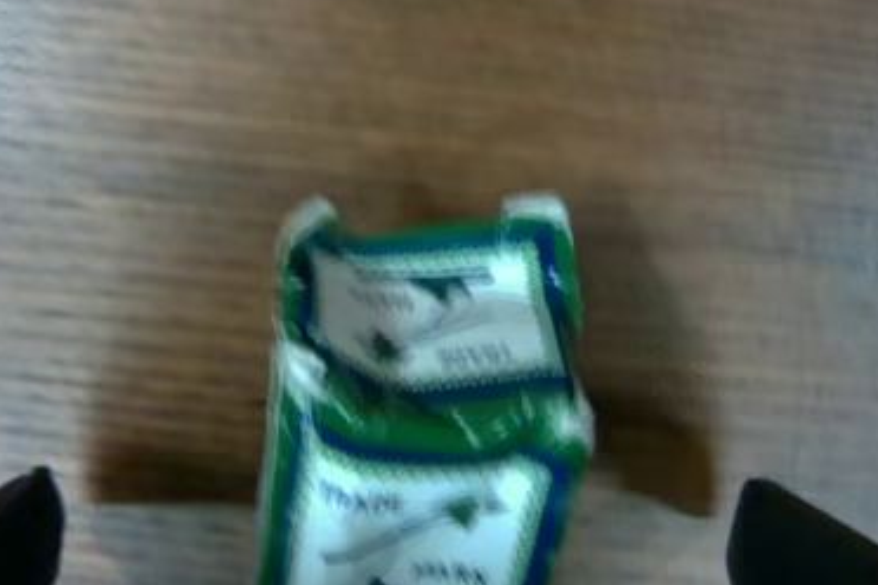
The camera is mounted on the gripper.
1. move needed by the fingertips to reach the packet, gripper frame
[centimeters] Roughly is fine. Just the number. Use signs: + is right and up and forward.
[0, 2, -1]
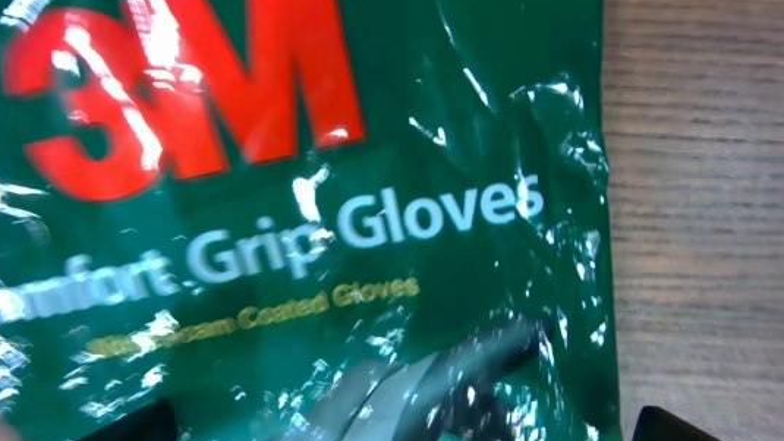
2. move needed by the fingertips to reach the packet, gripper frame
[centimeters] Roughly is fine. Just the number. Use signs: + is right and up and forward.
[-2, 5, 1]
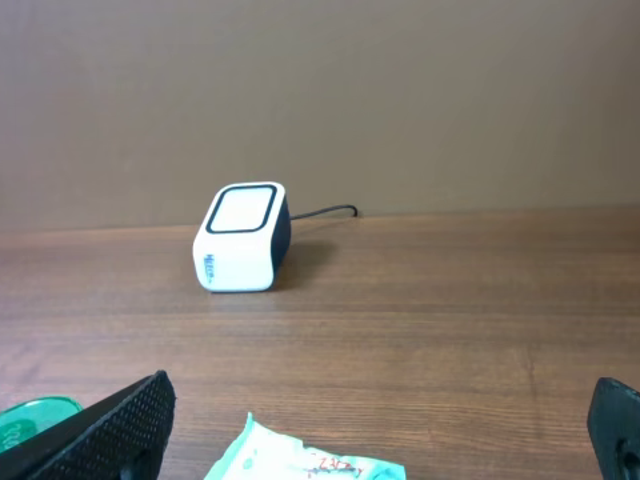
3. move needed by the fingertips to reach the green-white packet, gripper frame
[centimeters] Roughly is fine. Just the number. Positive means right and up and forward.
[-7, -15, 11]
